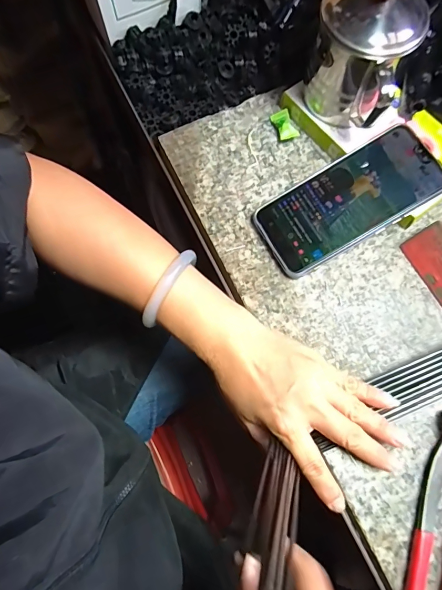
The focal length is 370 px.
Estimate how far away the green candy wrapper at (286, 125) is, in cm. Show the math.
Edges: (277, 111), (292, 140)
Physical span ≈ 3.2 cm
Apparent span = √((292 - 277)² + (140 - 111)²) = 33 px
Distance from the camera = focal length × physical span / apparent span = 370 × 3.2 / 33 = 35.9 cm
